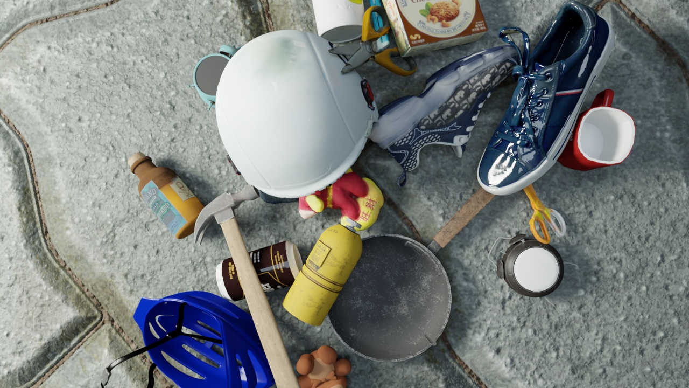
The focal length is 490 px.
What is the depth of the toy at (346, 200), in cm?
79.9
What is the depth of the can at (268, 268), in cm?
80.1
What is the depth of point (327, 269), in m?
0.72
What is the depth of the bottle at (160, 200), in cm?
82.1
